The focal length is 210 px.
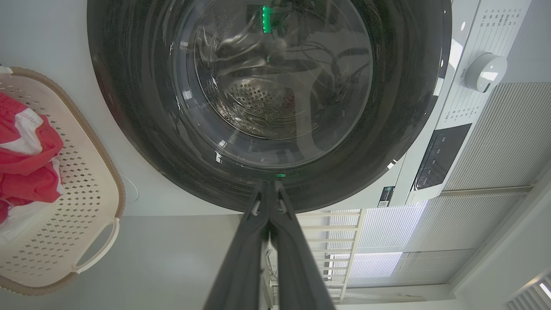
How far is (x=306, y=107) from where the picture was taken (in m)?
0.41

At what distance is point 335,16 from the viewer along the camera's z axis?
1.030 feet

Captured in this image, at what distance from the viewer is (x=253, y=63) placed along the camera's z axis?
38.5 cm

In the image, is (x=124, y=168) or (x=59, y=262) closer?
(x=59, y=262)

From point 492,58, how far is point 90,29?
0.61 m

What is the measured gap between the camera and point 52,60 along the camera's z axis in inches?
13.81

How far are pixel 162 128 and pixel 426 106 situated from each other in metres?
0.43

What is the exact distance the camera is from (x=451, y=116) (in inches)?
14.83

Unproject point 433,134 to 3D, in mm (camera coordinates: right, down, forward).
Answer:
(303, -26, 396)

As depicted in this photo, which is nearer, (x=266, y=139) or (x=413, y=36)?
(x=413, y=36)

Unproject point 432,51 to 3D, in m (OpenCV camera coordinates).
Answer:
(0.216, -0.131, 0.280)

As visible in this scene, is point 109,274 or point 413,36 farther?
point 109,274

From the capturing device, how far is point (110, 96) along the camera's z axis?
1.130ft

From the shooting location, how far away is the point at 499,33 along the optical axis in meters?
0.30

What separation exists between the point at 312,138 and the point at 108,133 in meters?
0.41

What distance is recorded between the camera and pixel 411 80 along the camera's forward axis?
12.01 inches

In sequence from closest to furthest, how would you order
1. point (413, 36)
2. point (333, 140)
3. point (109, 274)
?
point (413, 36) → point (333, 140) → point (109, 274)

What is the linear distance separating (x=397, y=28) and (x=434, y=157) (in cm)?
28.2

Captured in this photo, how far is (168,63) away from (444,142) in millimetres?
527

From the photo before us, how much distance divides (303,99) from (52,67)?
0.45 metres

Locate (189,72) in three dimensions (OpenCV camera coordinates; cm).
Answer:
(-14.8, -13.4, 37.4)

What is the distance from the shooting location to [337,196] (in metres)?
0.41

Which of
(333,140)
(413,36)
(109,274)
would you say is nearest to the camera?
(413,36)
